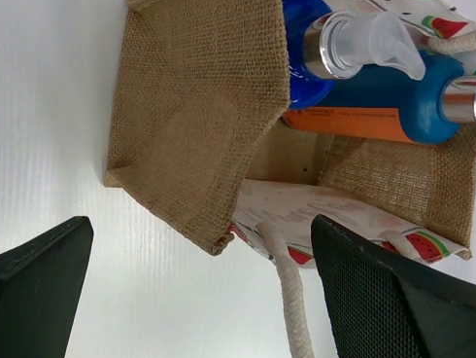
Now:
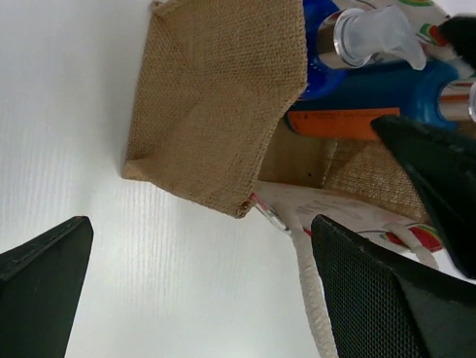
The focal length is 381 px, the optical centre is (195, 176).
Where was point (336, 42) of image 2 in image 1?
[323, 51]
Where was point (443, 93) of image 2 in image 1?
[447, 92]
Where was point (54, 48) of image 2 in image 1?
[22, 52]
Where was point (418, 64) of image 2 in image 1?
[416, 74]
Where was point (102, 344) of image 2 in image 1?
[92, 353]
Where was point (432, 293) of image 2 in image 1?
on the gripper
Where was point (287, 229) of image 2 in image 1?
[270, 257]
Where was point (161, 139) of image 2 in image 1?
[143, 146]
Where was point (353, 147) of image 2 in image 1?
[350, 142]
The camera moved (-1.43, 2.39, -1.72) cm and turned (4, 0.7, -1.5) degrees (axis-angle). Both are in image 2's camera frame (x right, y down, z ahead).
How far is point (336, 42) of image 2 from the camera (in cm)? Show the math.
Match in image 1: (323, 51)
Lens distortion: small
Corrected for the turn = (323, 51) rotated by (-4, -0.7, 1.5) degrees = (318, 84)
Parallax in y = 84 - 42 = 42 px
Pixels from centre = 84 - 176 = -92 px
Depth = (focal length * move down - pixels from centre * move ahead) / parallax = (381 * 2.39 - (-92) * (-1.72)) / 42 = (910.59 - 158.24) / 42 = 752.35 / 42 = 17.9 cm
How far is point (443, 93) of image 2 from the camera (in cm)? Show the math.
Match in image 1: (447, 92)
Lens distortion: small
Corrected for the turn = (447, 92) rotated by (-4, -0.7, 1.5) degrees = (439, 126)
Parallax in y = 126 - 93 = 33 px
Pixels from centre = 126 - 176 = -50 px
Depth = (focal length * move down - pixels from centre * move ahead) / parallax = (381 * 2.39 - (-50) * (-1.72)) / 33 = (910.59 - 86) / 33 = 824.59 / 33 = 25.0 cm
